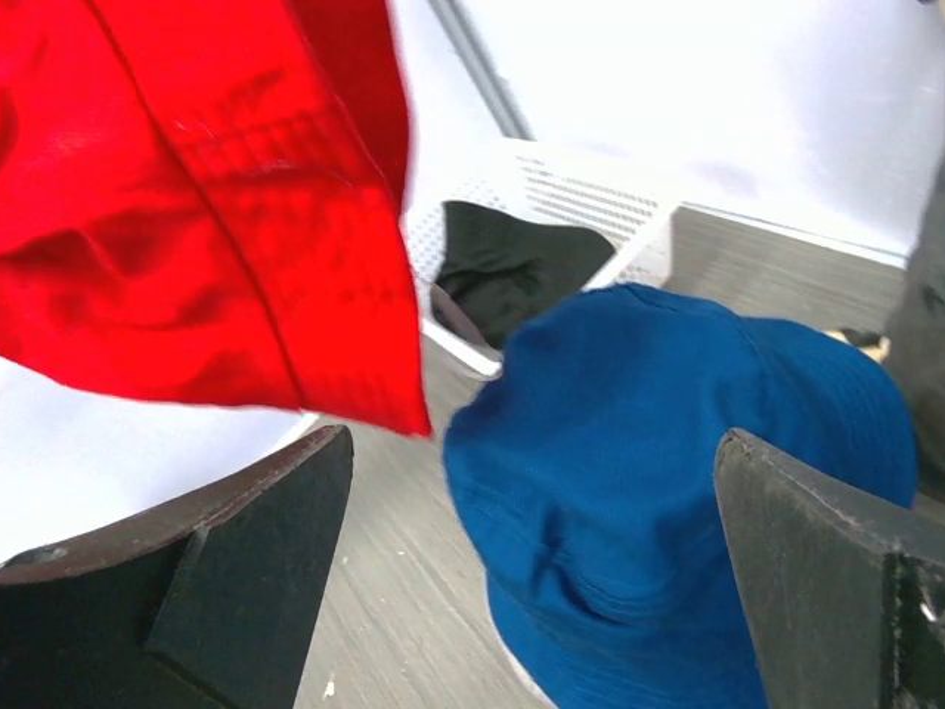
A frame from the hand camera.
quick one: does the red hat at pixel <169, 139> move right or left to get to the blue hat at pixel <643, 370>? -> Right
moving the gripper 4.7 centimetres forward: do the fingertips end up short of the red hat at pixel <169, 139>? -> Yes
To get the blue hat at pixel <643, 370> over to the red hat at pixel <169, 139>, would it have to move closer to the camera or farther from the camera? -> Closer
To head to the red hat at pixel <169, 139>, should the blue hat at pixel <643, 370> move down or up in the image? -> Up
